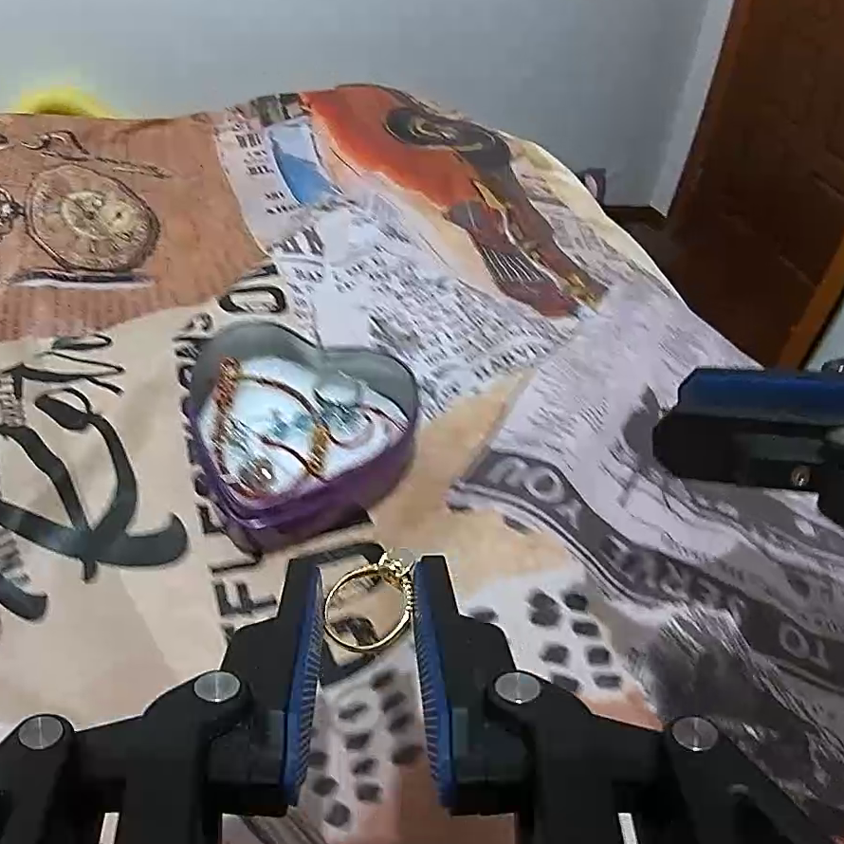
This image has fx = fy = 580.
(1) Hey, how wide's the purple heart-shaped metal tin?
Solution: approx. 9.6 centimetres
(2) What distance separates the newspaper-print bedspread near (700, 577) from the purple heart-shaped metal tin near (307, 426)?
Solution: approx. 17.2 centimetres
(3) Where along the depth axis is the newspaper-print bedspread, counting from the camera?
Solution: approx. 19.5 centimetres
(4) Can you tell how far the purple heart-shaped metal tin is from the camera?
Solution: approx. 24.3 centimetres
